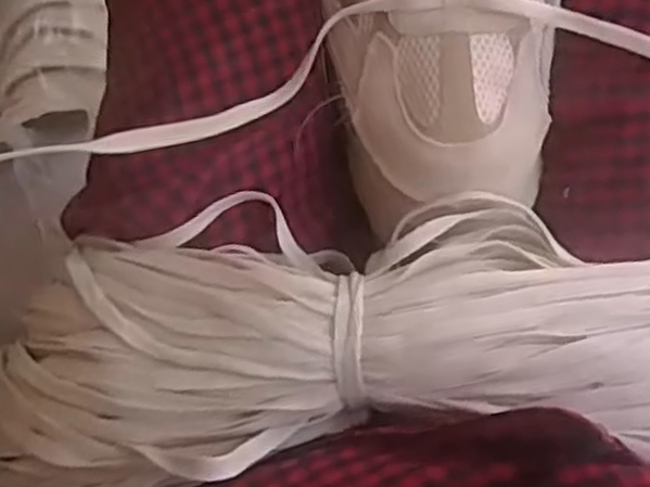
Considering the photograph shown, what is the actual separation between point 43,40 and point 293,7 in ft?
1.30

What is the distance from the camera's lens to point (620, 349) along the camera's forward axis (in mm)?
315

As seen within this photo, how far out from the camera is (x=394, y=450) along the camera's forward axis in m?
0.32

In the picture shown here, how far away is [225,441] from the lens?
32.9cm

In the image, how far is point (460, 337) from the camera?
12.53 inches

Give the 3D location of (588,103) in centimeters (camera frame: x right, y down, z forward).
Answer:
(12.3, -6.5, 36.2)

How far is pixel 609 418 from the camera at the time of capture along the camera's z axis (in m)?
0.32

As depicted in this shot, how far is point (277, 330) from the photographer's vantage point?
0.33 meters

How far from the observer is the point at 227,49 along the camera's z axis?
355mm

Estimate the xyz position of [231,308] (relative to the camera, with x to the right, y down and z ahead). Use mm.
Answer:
(-38, 25, 331)

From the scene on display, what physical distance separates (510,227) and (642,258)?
59 mm

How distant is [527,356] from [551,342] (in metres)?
0.01

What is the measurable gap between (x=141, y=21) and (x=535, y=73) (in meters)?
0.19

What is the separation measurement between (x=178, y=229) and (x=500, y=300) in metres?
0.14

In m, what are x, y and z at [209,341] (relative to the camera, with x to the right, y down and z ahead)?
(-0.046, 0.038, 0.331)

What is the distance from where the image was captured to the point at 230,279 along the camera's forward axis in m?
0.34

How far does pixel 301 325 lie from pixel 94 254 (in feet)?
0.35

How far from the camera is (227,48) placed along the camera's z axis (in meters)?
0.35
